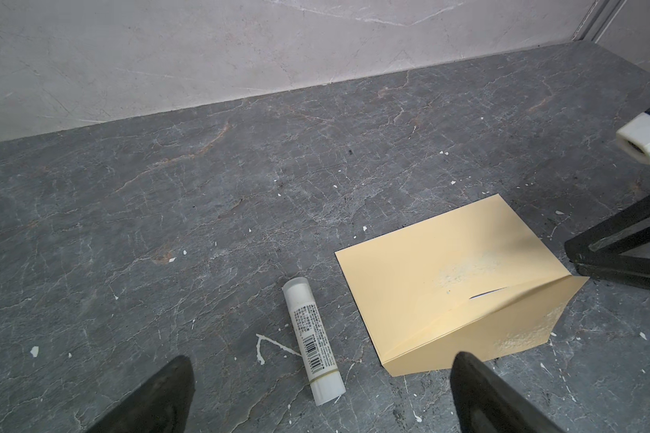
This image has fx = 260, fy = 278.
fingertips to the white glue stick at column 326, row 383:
0.5cm right, 10.5cm down, 6.7cm forward
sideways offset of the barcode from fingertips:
0.5cm left
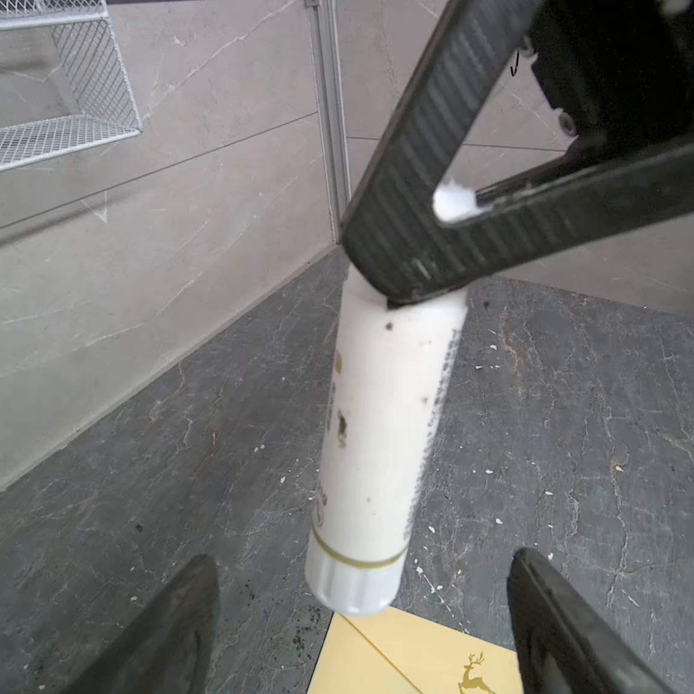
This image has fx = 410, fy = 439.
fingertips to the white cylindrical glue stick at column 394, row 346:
0.6cm right, 5.4cm up, 0.5cm forward
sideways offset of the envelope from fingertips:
3.6cm right
